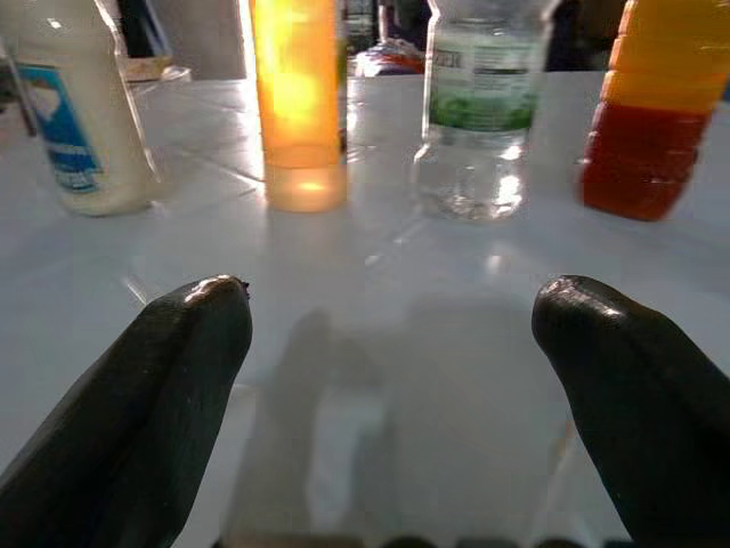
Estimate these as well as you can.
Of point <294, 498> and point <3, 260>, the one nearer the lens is point <294, 498>.
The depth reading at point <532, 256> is 23 centimeters.
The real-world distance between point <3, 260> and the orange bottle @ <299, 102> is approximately 17 centimeters.
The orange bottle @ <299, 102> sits 24 centimeters from the camera.
